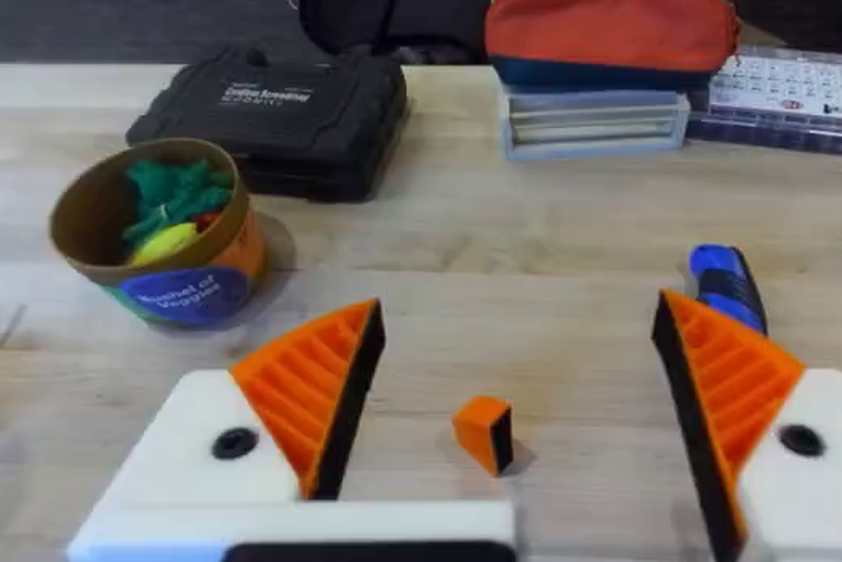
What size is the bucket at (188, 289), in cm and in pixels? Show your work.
Actual size ≈ 15.4 cm
Edges: (123, 153), (195, 325)
Size in the image = √((195 - 123)² + (325 - 153)²) = 186 px
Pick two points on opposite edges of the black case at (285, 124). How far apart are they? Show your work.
Actual size ≈ 24.1 cm
Edges: (141, 116), (395, 131)
Size in the image = √((395 - 141)² + (131 - 116)²) = 254 px
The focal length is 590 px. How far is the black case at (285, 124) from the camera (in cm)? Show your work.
Depth = focal length · actual size / size in the image = 590 · 24.1 / 254 = 56.0 cm
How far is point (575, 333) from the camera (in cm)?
47.5
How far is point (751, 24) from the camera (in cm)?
220.8
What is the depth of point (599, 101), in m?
0.57
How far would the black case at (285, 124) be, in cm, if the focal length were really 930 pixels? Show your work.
Depth = focal length · actual size / size in the image = 930 · 24.1 / 254 = 88.2 cm
